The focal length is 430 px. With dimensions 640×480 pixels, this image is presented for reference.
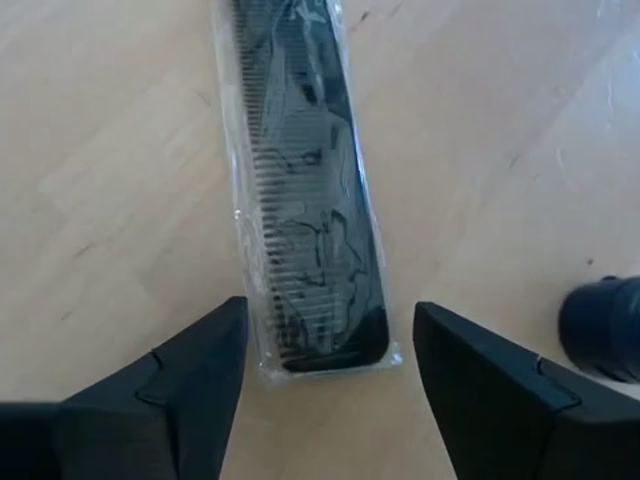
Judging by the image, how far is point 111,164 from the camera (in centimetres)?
9.4

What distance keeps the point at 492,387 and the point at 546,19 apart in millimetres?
107

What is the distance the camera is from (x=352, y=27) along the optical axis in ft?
0.368

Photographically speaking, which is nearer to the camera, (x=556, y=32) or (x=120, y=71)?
(x=120, y=71)

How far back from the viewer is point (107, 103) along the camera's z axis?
0.314 feet

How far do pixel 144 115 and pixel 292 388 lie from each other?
7.0 centimetres

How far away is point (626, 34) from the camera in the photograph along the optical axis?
0.430ft

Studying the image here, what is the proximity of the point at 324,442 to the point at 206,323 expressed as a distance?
3.7 centimetres

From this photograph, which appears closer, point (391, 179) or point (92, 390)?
point (92, 390)

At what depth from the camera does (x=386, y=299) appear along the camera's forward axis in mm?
99

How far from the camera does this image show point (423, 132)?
11.2cm

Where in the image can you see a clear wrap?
(306, 200)

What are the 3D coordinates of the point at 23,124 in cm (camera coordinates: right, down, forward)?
(-6.6, -2.6, 9.1)

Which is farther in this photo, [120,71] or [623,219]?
[623,219]

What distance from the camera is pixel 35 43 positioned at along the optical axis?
9.4cm

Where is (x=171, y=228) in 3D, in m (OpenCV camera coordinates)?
(-0.033, -0.003, 0.095)

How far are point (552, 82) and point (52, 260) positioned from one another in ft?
0.442

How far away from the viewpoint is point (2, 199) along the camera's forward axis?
0.283 ft
